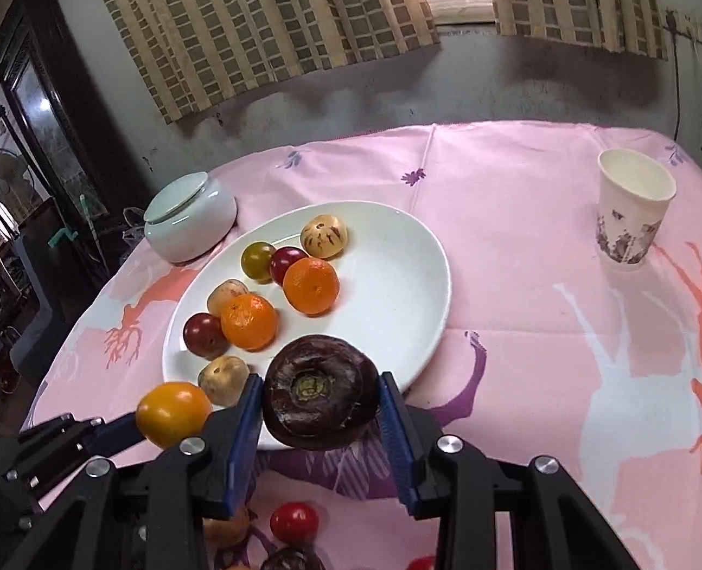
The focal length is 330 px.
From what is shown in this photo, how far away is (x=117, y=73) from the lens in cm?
88.7

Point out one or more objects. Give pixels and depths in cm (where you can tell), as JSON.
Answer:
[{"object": "cloth", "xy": [516, 247], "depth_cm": 26.9}, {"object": "paper cup", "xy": [633, 210]}, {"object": "dark purple fruit", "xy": [320, 390], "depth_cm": 10.7}]

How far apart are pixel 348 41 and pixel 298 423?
821mm

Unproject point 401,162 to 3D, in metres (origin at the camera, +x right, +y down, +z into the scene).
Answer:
(0.067, -0.157, 0.406)

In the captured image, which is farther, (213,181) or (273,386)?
(213,181)

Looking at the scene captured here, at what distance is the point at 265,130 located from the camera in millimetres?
1011

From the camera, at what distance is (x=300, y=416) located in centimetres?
10.3

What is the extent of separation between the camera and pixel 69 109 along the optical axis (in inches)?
32.27

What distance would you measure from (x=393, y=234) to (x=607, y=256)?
0.653ft

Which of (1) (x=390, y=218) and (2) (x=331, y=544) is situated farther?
(1) (x=390, y=218)

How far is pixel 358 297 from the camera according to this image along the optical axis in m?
0.283

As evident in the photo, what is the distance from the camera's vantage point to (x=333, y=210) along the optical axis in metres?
0.346

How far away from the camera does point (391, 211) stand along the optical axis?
0.307 m

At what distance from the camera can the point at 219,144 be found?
3.572 ft

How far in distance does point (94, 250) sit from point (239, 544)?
1.726 metres

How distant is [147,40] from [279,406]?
1235 mm

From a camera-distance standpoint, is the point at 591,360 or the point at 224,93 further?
the point at 224,93

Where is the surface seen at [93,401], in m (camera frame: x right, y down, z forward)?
(-0.297, 0.134, 0.284)
